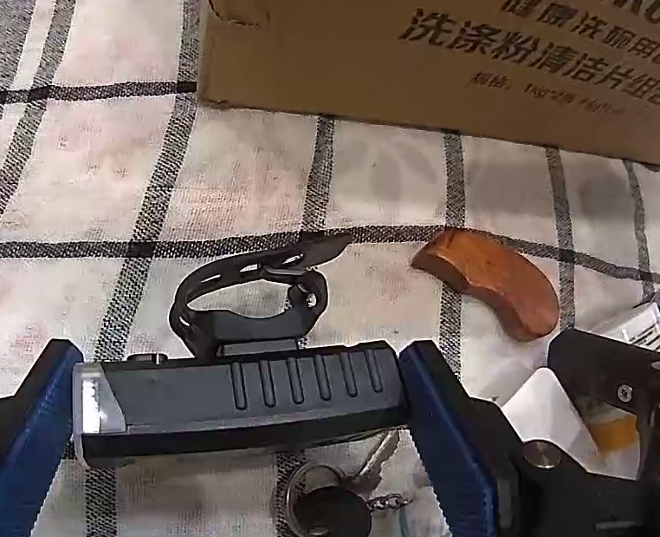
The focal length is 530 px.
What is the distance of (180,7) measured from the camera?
0.583ft

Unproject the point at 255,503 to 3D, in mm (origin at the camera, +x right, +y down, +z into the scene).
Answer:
(-19, 67, 140)

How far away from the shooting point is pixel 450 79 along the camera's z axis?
156 mm

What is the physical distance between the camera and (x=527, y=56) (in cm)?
14.5

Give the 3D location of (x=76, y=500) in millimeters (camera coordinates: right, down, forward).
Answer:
(-66, 66, 125)

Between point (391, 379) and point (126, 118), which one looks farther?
point (126, 118)

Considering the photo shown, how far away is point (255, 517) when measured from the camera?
139 millimetres

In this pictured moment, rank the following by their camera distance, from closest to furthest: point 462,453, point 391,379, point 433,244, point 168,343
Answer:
point 462,453 → point 391,379 → point 168,343 → point 433,244

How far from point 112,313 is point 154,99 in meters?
0.073

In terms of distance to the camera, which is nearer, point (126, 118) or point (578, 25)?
point (578, 25)

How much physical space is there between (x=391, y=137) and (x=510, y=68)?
0.170ft

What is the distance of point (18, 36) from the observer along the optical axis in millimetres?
155

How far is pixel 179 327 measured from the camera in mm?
120

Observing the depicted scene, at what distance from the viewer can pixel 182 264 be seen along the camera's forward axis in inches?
6.00

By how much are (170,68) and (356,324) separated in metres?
0.107

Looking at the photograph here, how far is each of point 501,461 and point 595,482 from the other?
0.70 inches

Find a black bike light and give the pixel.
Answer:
(236, 398)

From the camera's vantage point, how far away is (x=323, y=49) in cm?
13.9
